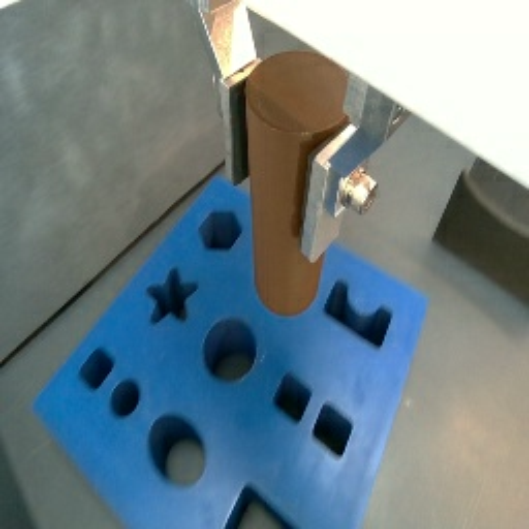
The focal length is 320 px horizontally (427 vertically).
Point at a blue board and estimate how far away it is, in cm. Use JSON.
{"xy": [300, 439], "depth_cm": 22.4}
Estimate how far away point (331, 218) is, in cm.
13.6
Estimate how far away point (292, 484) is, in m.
0.211
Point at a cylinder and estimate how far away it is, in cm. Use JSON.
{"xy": [294, 100], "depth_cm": 12.7}
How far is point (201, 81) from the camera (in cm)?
41.6
